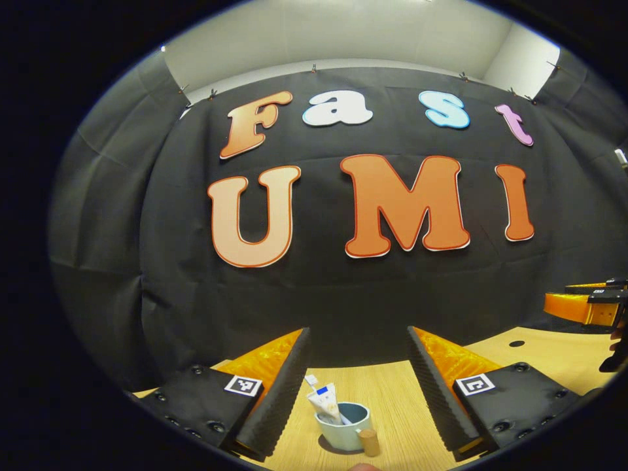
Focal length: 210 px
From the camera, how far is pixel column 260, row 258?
56.8 cm
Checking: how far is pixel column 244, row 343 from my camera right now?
56.3 cm
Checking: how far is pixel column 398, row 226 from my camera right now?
51.2 cm
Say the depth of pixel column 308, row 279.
54.5 cm
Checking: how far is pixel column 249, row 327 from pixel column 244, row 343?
7.9 cm
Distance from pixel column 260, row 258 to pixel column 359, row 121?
56.4 cm
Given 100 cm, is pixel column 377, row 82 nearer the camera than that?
yes
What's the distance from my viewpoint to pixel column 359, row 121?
57.2 cm
